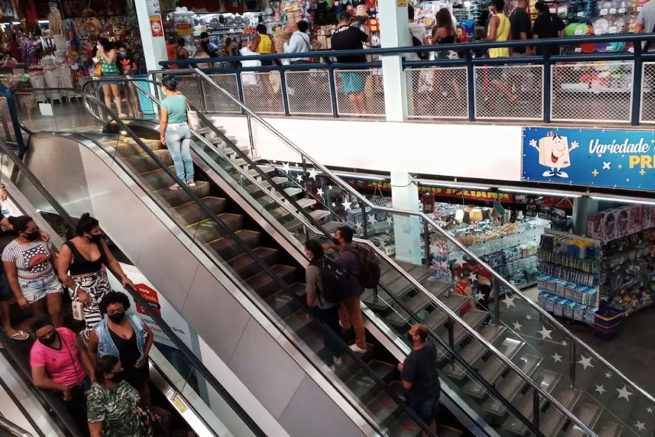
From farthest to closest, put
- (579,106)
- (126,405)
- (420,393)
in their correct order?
(579,106)
(420,393)
(126,405)

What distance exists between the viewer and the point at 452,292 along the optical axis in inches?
278

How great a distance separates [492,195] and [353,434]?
6083 mm

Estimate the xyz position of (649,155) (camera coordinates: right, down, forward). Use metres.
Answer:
(3.27, -0.64, 5.93)

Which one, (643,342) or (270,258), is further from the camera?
(643,342)

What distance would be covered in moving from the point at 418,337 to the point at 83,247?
3067 millimetres

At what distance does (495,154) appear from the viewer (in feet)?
22.8

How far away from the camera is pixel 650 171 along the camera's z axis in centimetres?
595

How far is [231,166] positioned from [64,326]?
295 cm

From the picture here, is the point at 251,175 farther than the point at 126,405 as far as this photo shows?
Yes

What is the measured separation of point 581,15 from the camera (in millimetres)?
9297

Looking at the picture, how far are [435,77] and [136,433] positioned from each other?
5471 mm

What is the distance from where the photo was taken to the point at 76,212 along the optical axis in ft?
25.5

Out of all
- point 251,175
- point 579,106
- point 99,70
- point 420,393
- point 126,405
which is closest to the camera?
point 126,405

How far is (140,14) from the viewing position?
34.1 ft

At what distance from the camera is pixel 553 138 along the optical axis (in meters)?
6.53

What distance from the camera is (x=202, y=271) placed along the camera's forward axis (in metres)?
6.61

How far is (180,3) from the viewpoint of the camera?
1309cm

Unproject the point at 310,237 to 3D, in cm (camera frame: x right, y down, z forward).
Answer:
(-20, 23, 712)

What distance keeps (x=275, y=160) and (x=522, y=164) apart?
3650 mm

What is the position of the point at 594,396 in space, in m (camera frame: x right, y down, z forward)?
(2.99, 2.00, 6.54)

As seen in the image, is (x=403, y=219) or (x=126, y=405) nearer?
(x=126, y=405)

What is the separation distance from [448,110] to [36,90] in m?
5.71
